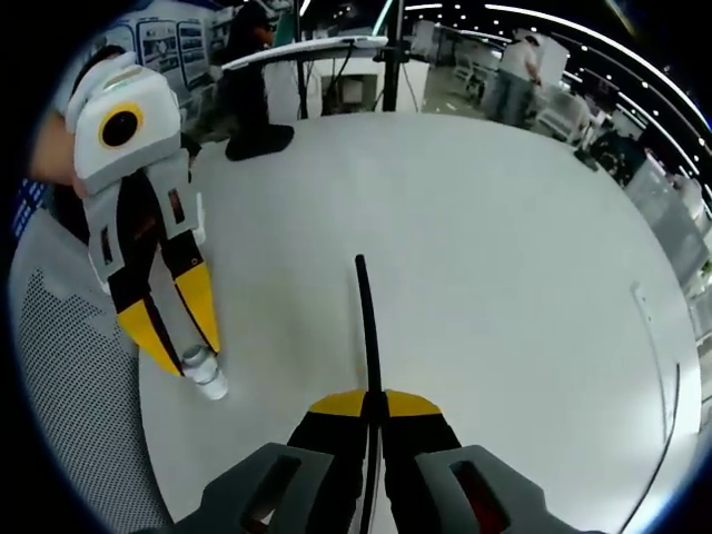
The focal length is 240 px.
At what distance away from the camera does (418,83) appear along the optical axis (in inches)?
48.13

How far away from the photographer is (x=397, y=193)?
21.7 cm

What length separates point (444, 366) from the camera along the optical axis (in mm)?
133

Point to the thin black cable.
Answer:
[364,313]

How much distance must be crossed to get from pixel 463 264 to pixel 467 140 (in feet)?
0.866

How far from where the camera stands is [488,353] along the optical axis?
0.138m

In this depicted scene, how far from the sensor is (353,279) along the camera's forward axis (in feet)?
0.537

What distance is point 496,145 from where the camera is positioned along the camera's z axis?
32.0cm

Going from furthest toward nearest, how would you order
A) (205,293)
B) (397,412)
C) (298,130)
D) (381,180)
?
(298,130)
(381,180)
(205,293)
(397,412)

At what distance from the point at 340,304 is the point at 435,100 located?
359.2 centimetres

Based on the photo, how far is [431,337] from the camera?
0.470 ft

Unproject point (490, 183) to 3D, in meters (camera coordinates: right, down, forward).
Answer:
(0.152, -0.115, 0.245)

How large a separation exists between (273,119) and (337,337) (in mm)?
1677

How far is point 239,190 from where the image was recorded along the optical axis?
0.707ft

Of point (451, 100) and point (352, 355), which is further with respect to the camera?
point (451, 100)

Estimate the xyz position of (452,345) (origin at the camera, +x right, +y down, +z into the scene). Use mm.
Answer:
(55, 45, 141)

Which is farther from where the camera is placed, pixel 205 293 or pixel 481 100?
pixel 481 100

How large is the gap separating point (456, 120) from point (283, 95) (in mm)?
1322
